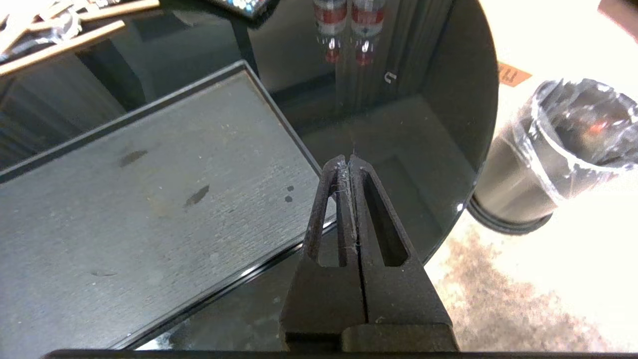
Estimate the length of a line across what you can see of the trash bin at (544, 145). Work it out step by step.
Physical span ≈ 17.3 cm
Edge pixels: (521, 108), (576, 195)
Apparent span = √((576 − 521)² + (195 − 108)²) = 103 px
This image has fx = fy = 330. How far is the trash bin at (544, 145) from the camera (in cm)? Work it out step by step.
Depth = focal length × physical span ÷ apparent span = 330 × 17.3 ÷ 103 = 55.4 cm
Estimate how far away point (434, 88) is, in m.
0.42
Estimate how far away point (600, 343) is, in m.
0.67
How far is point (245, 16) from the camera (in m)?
0.48
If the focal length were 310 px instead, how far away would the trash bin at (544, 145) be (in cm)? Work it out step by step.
Depth = focal length × physical span ÷ apparent span = 310 × 17.3 ÷ 103 = 52.1 cm
